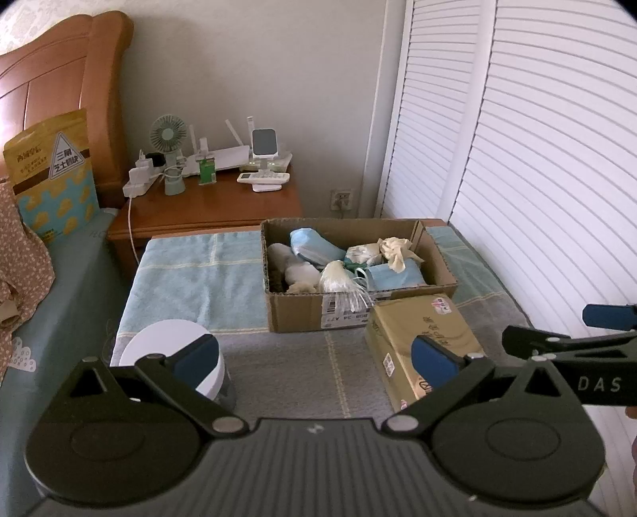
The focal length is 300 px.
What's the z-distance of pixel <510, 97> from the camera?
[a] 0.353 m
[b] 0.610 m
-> [a]
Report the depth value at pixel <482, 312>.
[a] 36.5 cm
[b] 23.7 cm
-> [a]
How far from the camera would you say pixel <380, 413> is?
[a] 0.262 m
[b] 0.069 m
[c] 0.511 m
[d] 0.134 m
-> [a]
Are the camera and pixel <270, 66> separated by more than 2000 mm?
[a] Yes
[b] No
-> [b]
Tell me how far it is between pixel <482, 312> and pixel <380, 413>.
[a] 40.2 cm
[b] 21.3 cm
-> [b]
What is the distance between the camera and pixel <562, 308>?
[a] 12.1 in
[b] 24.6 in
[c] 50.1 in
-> [a]
